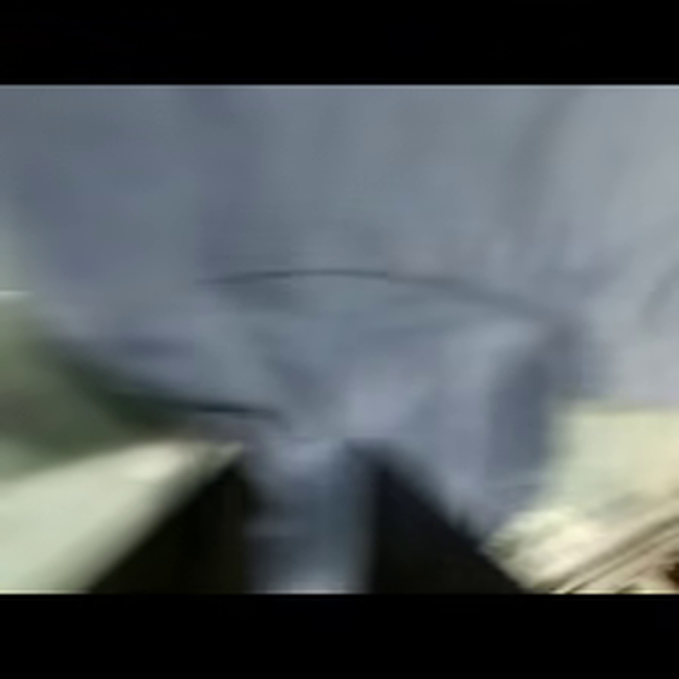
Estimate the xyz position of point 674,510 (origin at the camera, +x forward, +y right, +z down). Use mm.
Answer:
(546, 269, 120)

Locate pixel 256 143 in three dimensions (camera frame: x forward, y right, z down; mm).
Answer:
(131, -11, -37)

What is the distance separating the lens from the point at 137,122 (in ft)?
0.376

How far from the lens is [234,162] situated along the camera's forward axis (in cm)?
13.0

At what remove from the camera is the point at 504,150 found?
0.584ft

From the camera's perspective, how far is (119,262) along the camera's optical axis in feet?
0.418

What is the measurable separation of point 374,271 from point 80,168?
0.078 metres

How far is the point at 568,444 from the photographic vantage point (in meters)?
0.324

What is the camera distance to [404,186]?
16.2 centimetres

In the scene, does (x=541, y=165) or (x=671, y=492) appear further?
(x=671, y=492)

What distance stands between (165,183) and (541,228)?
0.403ft

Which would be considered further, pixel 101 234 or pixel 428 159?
pixel 428 159

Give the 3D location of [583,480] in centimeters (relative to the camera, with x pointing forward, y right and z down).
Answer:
(36.9, 13.6, 6.6)

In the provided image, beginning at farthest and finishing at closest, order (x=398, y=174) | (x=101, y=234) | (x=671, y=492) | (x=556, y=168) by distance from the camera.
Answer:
(x=671, y=492)
(x=556, y=168)
(x=398, y=174)
(x=101, y=234)

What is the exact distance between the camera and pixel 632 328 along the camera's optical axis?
0.294 meters

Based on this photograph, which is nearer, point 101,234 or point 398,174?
point 101,234

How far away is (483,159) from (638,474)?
316 mm

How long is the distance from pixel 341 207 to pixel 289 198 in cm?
1.5

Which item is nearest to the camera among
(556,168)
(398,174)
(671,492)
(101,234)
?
(101,234)

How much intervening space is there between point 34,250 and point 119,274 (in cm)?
1.6

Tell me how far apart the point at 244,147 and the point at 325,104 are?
0.019 meters

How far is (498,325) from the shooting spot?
0.225 m

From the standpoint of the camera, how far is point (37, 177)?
0.360 ft
